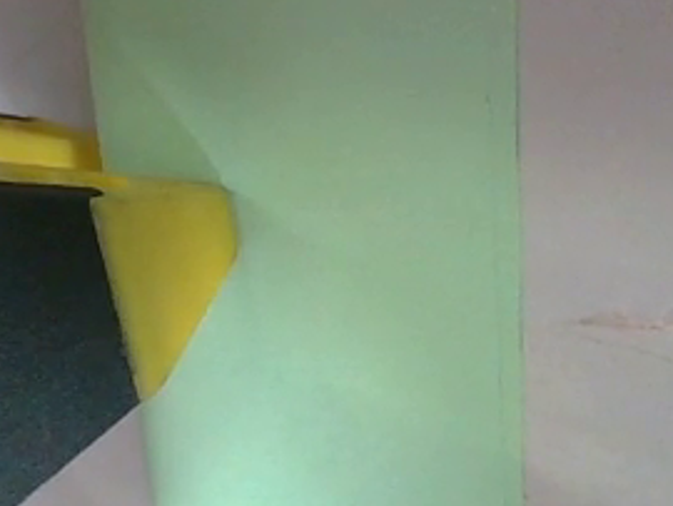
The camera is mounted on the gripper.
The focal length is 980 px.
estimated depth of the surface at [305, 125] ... 180 millimeters
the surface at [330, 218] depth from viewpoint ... 184 millimeters
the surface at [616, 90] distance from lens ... 130 millimeters
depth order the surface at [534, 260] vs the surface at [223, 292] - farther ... the surface at [223, 292]
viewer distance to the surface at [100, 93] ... 231 millimeters
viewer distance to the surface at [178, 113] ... 209 millimeters
